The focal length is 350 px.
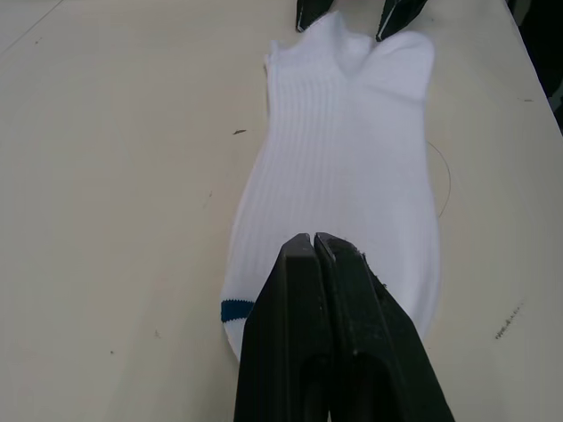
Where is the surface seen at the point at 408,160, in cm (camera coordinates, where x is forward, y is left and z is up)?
(17.0, -6.1, 2.4)

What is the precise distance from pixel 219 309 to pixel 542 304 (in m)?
0.12

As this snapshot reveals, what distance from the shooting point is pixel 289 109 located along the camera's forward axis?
202mm

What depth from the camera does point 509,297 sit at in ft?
0.42

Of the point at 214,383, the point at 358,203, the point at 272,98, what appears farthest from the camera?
the point at 272,98

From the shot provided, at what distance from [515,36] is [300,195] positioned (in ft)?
0.62

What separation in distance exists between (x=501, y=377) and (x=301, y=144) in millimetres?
128

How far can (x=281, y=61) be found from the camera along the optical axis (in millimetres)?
232

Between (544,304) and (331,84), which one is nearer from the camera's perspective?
(544,304)

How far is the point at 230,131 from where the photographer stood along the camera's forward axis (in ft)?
0.66

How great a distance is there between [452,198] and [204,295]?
11.5 cm

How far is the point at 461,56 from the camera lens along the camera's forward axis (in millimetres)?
217

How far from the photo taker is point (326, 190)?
0.16m

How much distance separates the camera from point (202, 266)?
0.15 meters

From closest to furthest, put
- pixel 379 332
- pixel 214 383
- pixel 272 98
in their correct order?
pixel 379 332 → pixel 214 383 → pixel 272 98

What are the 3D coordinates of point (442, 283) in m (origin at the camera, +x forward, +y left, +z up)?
(0.134, -0.061, -0.028)

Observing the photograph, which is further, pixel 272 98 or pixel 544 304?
pixel 272 98

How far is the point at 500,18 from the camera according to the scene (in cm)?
23.9

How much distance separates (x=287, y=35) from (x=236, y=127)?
0.327ft

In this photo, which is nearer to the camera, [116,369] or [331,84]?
[116,369]

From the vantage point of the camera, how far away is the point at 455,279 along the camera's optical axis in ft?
0.44

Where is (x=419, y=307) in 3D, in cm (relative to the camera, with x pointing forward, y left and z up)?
(12.8, -5.0, -3.5)
